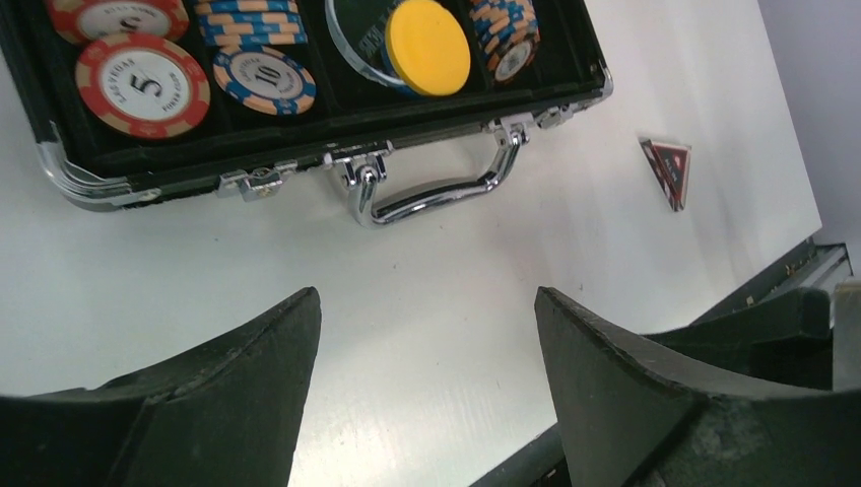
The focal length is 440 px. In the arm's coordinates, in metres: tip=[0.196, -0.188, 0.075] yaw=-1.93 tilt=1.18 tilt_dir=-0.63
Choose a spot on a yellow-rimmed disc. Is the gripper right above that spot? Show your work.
Yellow-rimmed disc: at (425, 38)
Spot straight below the gripper: (348, 308)
Offset right in the picture ~ 0.021 m
Offset up in the picture ~ 0.134 m
Picture right, in the arm's axes = (cos(yaw), sin(yaw)) = (cos(-1.93), sin(-1.93)) = (-0.352, -0.936)
Picture up, in the arm's axes = (-sin(yaw), cos(yaw)) = (0.936, -0.352)
Move = offset right * picture right + offset up * picture up = 0.021 * (-0.352, -0.936) + 0.134 * (0.936, -0.352) = (0.118, -0.067) m
New position = tip + move = (0.196, -0.188) + (0.118, -0.067) = (0.314, -0.255) m
Distance to move = sqrt(0.118**2 + (-0.067)**2) = 0.136 m
Lined up (within 0.02 m)? 0.136 >= 0.02, so no
